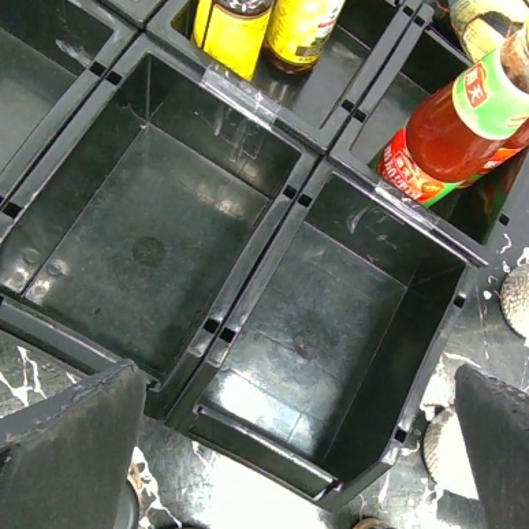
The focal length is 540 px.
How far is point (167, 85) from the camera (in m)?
0.309
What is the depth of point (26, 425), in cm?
9.4
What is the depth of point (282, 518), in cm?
34.9
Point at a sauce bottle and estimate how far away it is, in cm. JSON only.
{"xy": [466, 119], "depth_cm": 27.6}
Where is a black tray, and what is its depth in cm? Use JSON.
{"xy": [309, 384], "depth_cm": 36.6}
